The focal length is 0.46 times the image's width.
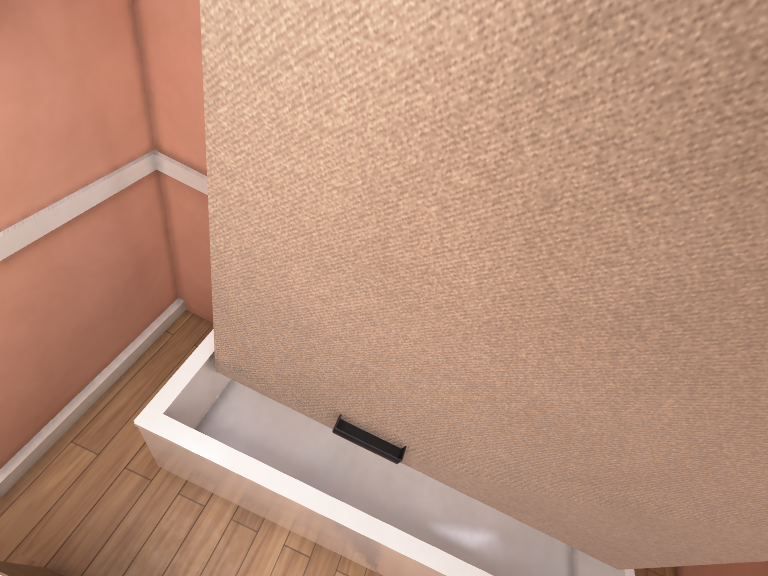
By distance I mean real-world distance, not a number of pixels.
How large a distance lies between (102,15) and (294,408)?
54.47 inches

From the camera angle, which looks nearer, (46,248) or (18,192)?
(18,192)

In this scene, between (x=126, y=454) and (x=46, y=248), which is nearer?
(x=46, y=248)

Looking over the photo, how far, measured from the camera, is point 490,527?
1.837 m

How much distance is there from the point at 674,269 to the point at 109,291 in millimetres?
1866

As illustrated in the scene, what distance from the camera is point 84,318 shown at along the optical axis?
146.0cm

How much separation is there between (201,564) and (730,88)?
208.9cm

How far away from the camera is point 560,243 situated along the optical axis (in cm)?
63.6

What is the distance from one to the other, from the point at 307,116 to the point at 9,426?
1664mm

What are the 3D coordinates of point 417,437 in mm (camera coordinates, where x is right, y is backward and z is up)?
(120, -1310, -536)

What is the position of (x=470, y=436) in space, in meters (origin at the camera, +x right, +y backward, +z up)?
(0.280, -1.184, -0.481)

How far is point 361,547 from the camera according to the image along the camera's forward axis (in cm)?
137.1

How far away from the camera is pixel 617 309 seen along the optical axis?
68.8 cm

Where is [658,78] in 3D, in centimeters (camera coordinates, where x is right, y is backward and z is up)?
(33.7, -44.9, 25.8)

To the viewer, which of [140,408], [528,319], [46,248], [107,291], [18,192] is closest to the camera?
[528,319]

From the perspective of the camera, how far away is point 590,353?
2.567ft

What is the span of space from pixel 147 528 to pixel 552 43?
80.98 inches

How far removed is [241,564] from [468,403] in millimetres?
1278

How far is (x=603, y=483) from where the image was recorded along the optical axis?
111.4 centimetres

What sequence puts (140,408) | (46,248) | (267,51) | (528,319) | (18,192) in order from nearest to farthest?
(267,51), (528,319), (18,192), (46,248), (140,408)

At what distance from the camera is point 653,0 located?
407 millimetres

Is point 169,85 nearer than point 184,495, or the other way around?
point 169,85

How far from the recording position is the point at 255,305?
3.530 ft
